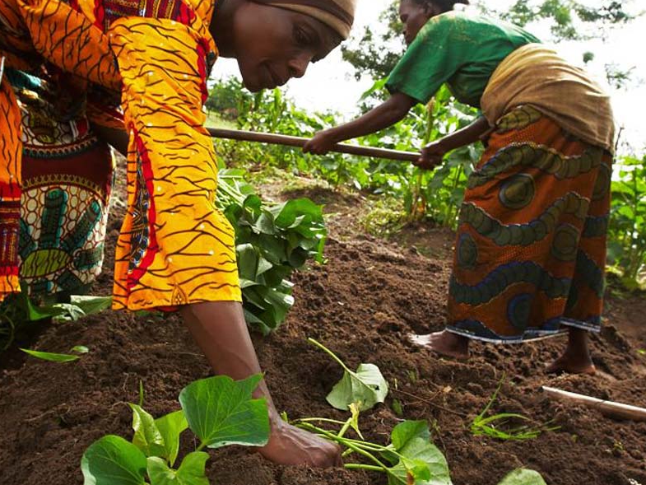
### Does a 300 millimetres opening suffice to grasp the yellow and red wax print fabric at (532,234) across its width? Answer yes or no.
no

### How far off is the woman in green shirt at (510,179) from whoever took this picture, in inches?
116.2 inches

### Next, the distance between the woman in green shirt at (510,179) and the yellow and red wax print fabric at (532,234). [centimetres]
20.0 centimetres

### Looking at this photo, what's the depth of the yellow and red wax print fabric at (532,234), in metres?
2.944 metres

